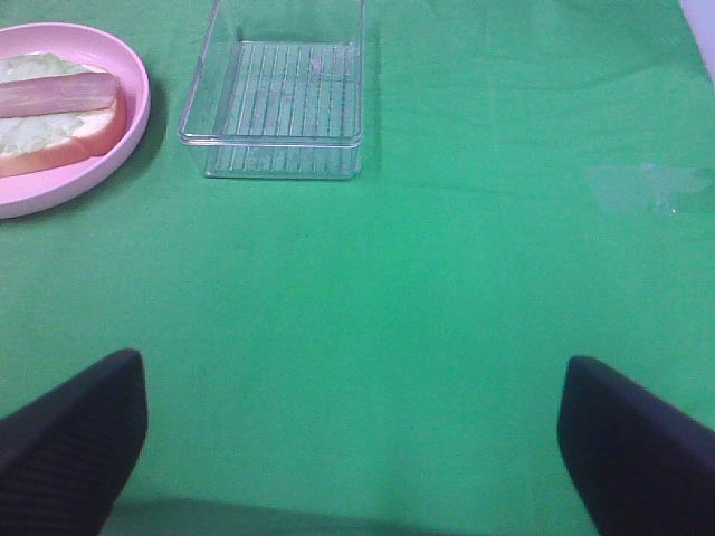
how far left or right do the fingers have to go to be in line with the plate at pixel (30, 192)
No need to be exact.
Something like 0.23 m left.

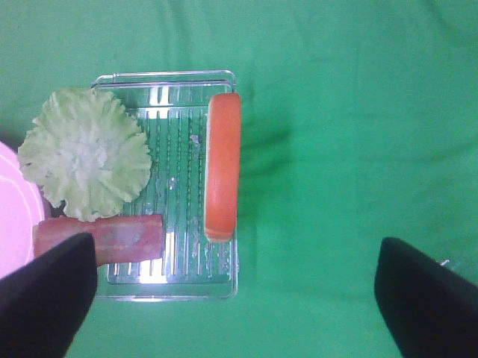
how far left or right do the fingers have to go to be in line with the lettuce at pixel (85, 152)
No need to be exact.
Something like 0.13 m left.

